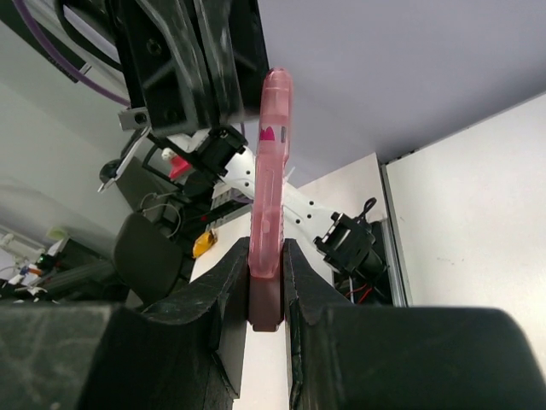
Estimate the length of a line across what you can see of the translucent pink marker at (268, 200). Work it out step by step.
Real span ≈ 10.5 cm
Edge pixels: (263, 331), (275, 68)
Apparent span = √((275 - 263)² + (331 - 68)²) = 263 px
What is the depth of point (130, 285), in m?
1.67
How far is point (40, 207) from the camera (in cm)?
242.8
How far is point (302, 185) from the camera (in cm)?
88.0
